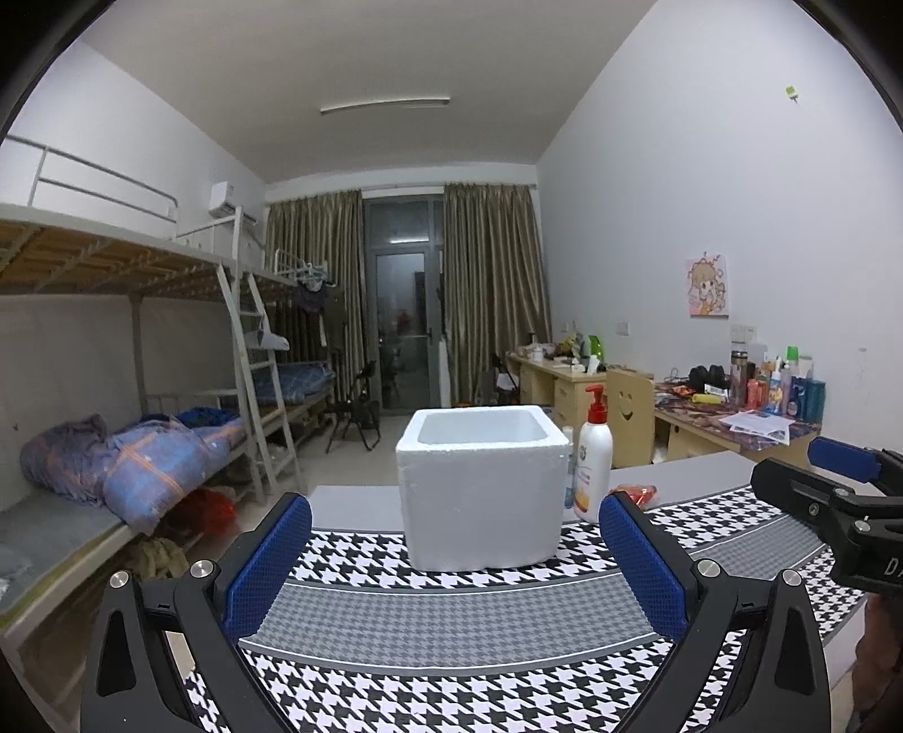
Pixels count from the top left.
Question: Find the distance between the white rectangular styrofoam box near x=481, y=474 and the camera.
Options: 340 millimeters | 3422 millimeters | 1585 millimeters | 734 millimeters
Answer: 340 millimeters

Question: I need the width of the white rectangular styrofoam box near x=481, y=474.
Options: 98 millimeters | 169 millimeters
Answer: 169 millimeters

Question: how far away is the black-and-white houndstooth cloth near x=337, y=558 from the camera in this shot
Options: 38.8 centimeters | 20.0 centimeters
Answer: 38.8 centimeters

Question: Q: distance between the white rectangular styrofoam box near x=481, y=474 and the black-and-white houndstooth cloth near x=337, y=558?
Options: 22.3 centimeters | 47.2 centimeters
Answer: 22.3 centimeters

